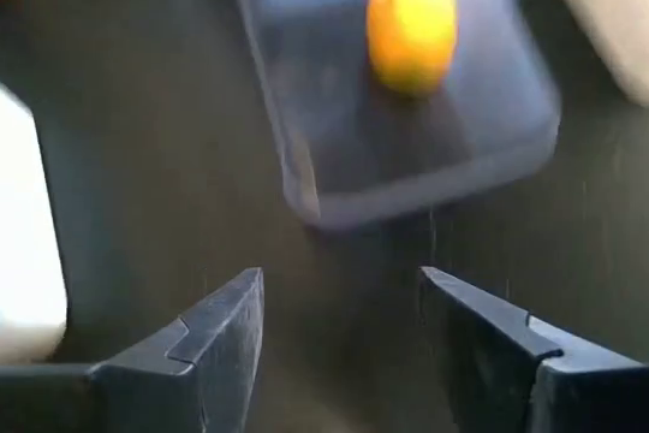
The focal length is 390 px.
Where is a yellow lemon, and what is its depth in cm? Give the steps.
Position in the image: (411, 24)
Opposite edges: (369, 47), (454, 47)
Apparent size = 454 − 369 = 85 px
Real size ≈ 5.5 cm
Distance from the camera = focal length × real size ÷ apparent size = 390 × 5.5 ÷ 85 = 25.2 cm
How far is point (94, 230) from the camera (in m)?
0.268
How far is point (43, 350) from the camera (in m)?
0.237
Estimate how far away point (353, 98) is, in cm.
27.8
